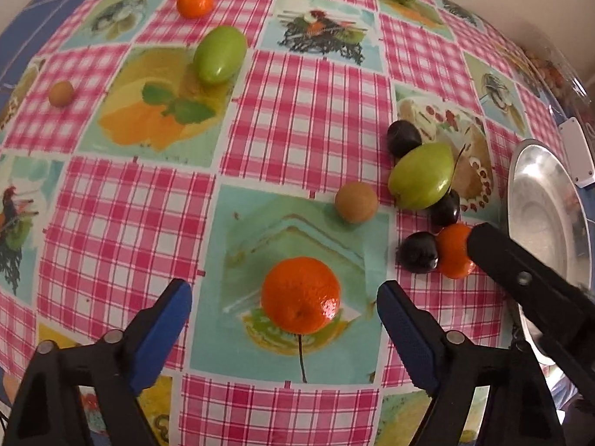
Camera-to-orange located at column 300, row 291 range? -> Approximately 0.120 m.
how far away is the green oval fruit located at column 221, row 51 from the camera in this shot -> Approximately 0.161 m.
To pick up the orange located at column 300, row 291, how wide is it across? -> Approximately 0.039 m.
